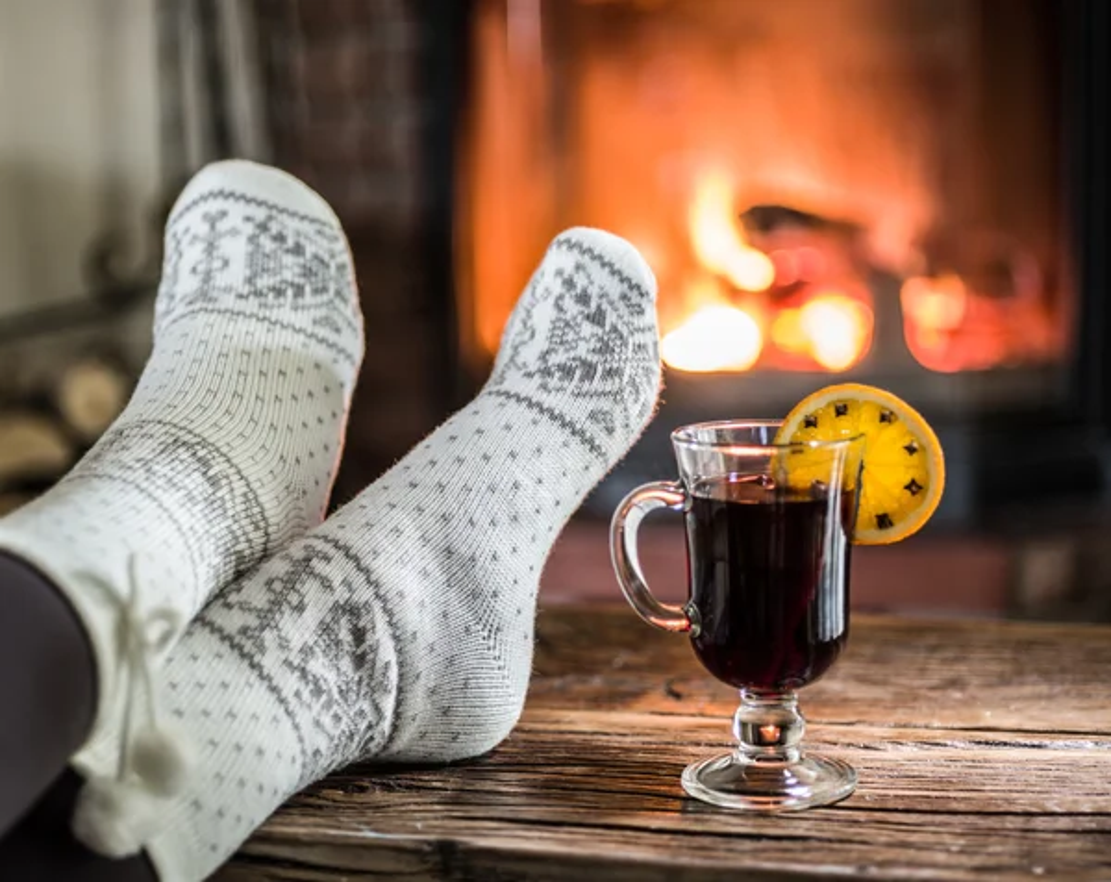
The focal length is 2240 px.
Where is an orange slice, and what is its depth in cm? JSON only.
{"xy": [884, 456], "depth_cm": 88.6}
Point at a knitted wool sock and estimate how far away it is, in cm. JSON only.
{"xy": [408, 580], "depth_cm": 89.8}
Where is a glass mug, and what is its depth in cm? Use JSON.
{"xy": [758, 595], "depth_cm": 84.2}
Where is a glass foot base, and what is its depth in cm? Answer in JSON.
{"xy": [769, 782], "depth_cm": 85.6}
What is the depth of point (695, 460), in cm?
85.5
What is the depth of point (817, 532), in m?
0.845
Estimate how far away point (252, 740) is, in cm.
81.4
